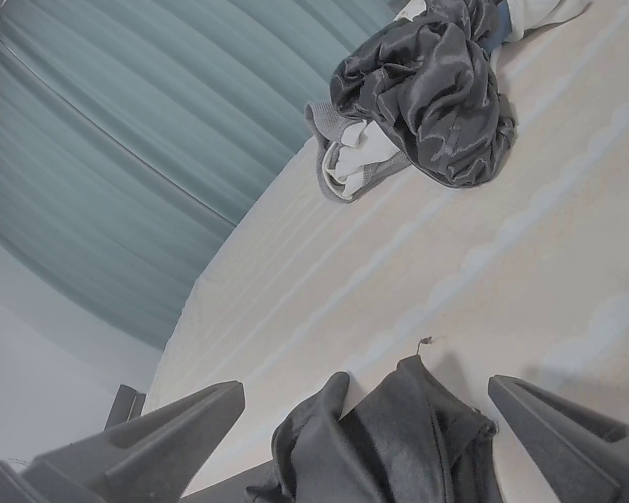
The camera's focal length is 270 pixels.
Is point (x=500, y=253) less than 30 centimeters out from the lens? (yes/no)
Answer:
yes
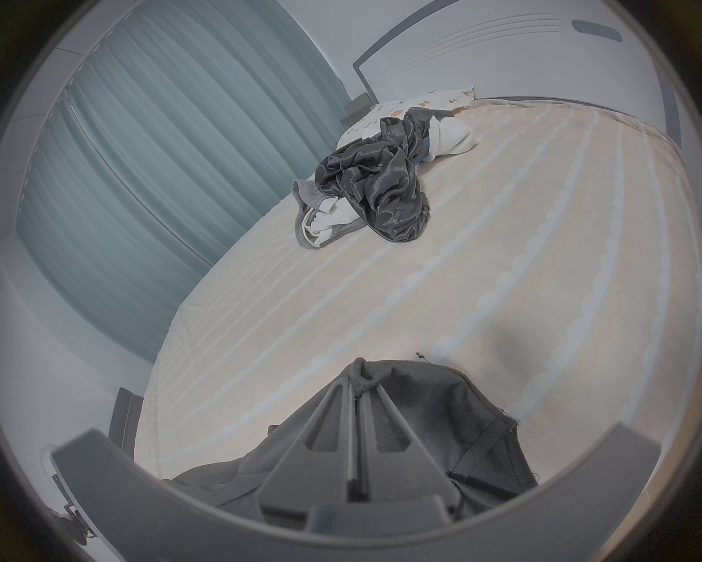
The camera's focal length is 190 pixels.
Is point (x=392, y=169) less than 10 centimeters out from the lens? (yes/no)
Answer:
no
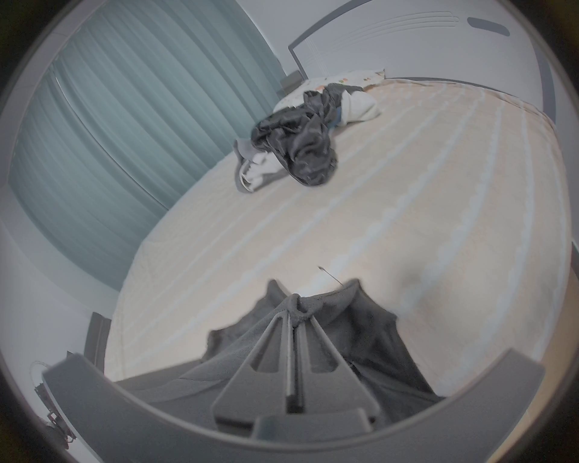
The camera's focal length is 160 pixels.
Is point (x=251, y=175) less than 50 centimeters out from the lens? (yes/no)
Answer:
yes
